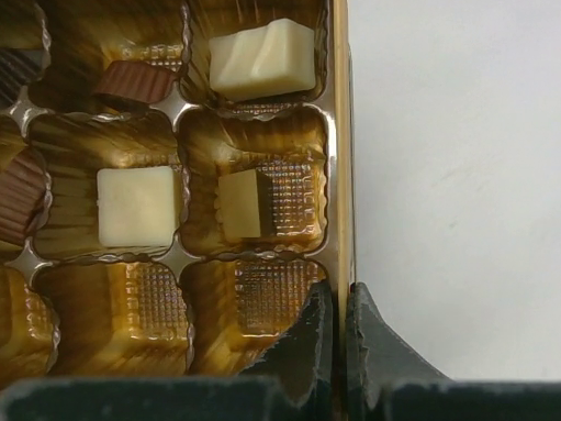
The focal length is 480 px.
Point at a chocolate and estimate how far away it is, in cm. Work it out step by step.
Position in the image: (18, 195)
Endpoints: (3, 239), (30, 152)
Apparent size = √((30 − 3)² + (239 − 152)²) = 91 px
True size ≈ 3.1 cm
Depth = focal length × true size / apparent size = 480 × 3.1 / 91 = 16.4 cm
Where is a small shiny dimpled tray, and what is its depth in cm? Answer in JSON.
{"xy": [53, 307], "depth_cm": 16.2}
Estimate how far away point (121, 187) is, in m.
0.166
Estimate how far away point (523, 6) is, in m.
0.337
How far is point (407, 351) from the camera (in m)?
0.091
